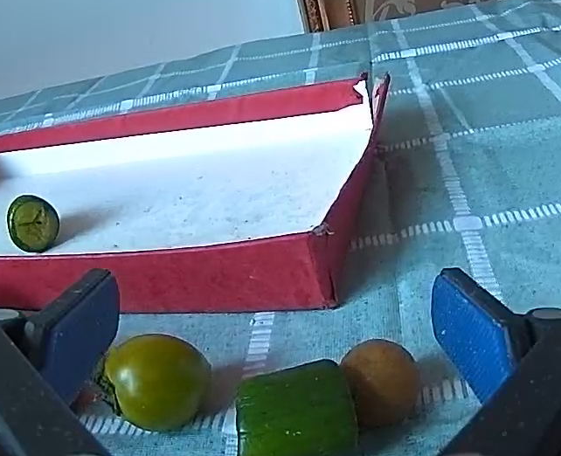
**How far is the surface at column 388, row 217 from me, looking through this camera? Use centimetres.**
31.2 centimeters

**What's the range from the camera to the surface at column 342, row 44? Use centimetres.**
66.1 centimeters

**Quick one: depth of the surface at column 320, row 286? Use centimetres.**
25.2 centimeters

